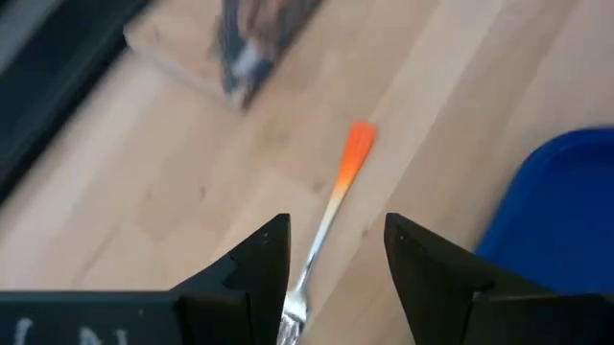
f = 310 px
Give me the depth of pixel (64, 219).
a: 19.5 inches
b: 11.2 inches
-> b
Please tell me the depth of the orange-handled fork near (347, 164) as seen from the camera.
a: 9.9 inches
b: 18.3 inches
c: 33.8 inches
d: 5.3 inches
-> a
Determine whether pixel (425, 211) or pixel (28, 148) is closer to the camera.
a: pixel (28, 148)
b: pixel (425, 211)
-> b
